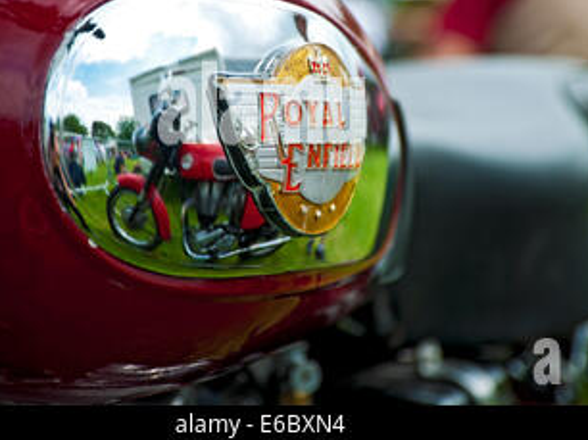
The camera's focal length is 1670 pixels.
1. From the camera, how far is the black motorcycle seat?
1.23 m
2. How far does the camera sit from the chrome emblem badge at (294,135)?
0.91 m
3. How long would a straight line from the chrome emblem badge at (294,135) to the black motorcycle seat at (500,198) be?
0.37 m
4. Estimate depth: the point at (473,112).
1.30 m
